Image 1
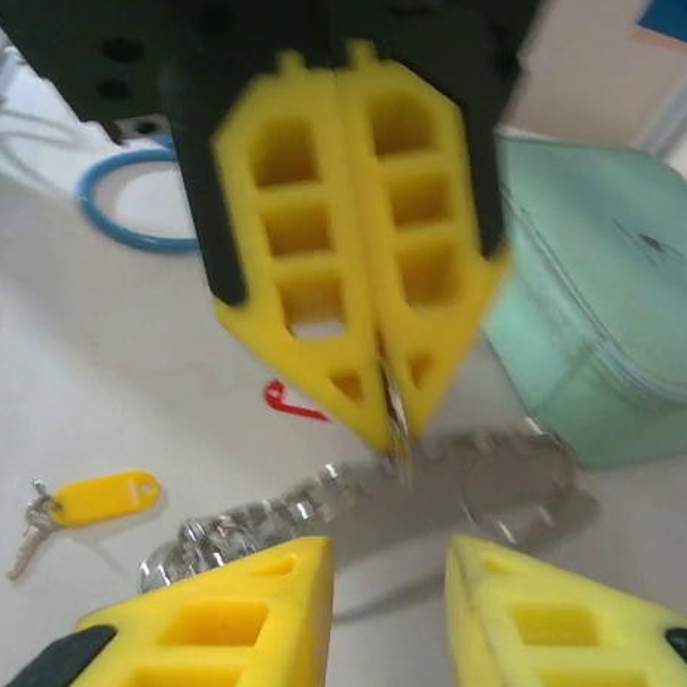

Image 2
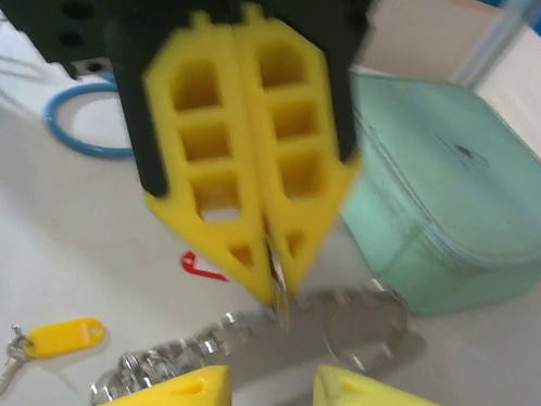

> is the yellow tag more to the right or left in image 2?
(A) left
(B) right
(A)
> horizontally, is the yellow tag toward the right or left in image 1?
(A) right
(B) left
(B)
